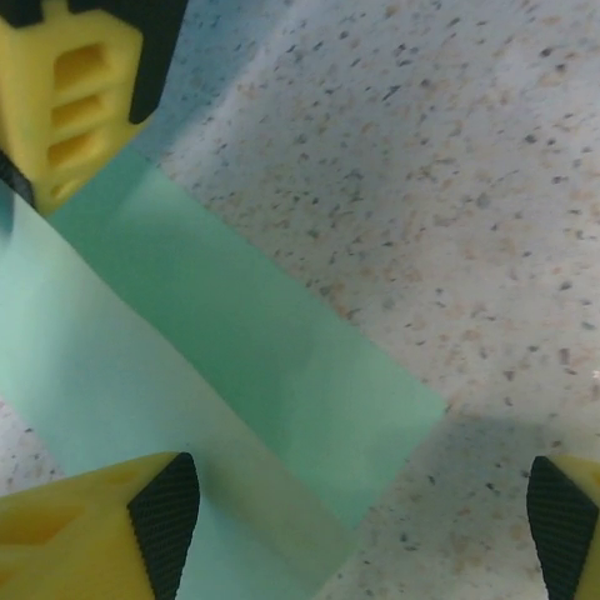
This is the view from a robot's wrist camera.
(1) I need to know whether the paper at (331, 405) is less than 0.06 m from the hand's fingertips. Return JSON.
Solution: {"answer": true}
